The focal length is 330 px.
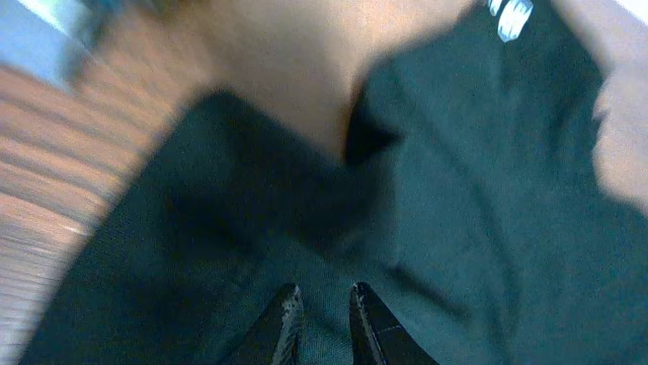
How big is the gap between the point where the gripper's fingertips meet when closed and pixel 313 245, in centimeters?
7.5

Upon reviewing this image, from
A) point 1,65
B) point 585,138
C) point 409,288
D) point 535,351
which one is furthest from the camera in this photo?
point 585,138

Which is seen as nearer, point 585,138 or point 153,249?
point 153,249

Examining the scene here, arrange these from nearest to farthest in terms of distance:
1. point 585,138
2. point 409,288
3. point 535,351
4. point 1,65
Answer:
point 1,65 < point 409,288 < point 535,351 < point 585,138

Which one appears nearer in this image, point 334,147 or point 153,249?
point 153,249

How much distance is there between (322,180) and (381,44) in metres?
0.095

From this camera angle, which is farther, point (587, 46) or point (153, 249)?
point (587, 46)

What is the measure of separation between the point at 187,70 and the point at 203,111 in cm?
2.1

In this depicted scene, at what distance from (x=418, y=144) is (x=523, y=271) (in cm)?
11.7

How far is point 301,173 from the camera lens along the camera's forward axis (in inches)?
6.65

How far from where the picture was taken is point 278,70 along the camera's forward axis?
0.567 feet

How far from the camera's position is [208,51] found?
0.524 ft

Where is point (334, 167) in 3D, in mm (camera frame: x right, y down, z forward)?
(4, -8, 176)

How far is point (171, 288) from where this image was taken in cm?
14.5

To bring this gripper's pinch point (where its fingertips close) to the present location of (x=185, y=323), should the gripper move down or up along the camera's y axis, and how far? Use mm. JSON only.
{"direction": "down", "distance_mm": 29}

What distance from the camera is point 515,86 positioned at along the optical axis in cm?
24.3

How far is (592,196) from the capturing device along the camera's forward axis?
25.8 centimetres

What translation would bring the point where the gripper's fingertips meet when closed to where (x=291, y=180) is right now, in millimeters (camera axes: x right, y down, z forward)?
(-17, -35, 71)

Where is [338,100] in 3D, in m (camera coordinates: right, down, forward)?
(0.007, -0.046, 0.183)

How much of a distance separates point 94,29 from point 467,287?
0.785 ft

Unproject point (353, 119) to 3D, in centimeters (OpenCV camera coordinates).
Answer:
(1.5, -3.6, 18.5)

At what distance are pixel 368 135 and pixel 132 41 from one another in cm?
12.4

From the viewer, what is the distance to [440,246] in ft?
0.661

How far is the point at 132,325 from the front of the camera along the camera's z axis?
0.135 metres

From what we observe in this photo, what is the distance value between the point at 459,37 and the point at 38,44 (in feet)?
0.757

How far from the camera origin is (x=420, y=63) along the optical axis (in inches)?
8.31

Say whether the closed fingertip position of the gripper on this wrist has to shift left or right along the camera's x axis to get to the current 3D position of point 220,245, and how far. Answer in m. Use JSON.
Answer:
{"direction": "left", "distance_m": 0.049}
